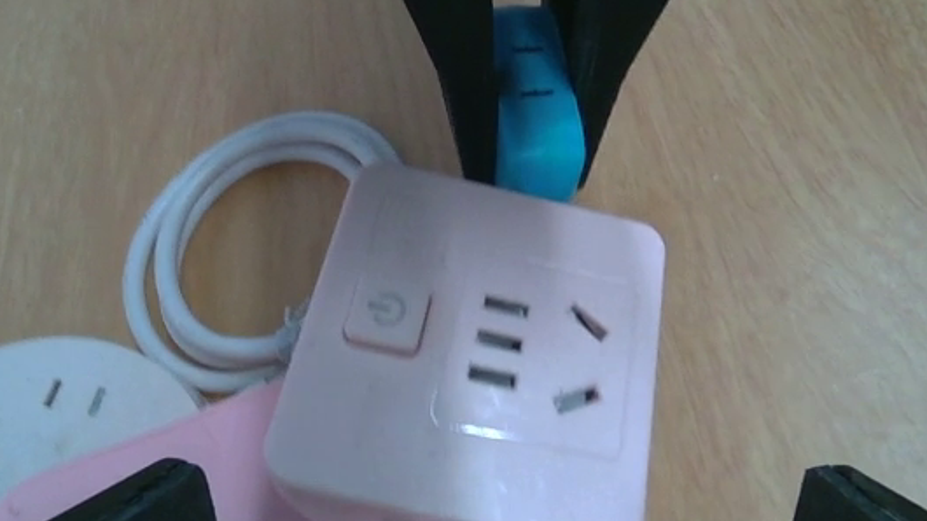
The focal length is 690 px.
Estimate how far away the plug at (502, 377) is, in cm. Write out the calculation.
True span ≈ 5.8 cm
Edge pixels: (301, 332), (651, 411)
Span in the image = √((651 − 301)² + (411 − 332)²) = 359 px
Distance = focal length × true span ÷ span in the image = 690 × 5.8 ÷ 359 = 11.1 cm
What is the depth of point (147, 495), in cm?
8.0
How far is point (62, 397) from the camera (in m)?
0.183
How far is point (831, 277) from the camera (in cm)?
19.7
